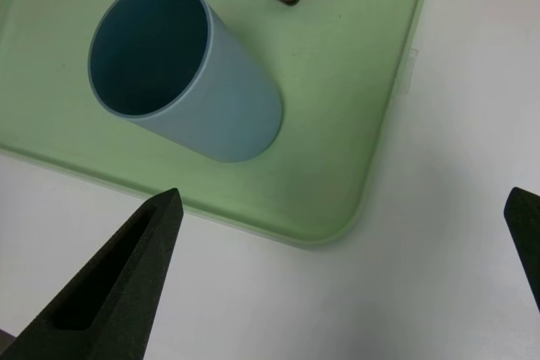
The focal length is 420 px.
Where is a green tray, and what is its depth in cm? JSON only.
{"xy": [326, 43], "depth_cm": 28.6}
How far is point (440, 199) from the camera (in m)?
0.252
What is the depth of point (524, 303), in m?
0.232
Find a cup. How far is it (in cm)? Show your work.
Pixel: (208, 99)
Edges: (133, 123), (234, 37)
Size in the image = √((234 - 133)² + (123 - 37)²) = 133 px
True size ≈ 6.5 cm
Distance = focal length · true size / size in the image = 420 · 6.5 / 133 = 20.5 cm
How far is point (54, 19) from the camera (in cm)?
37.2
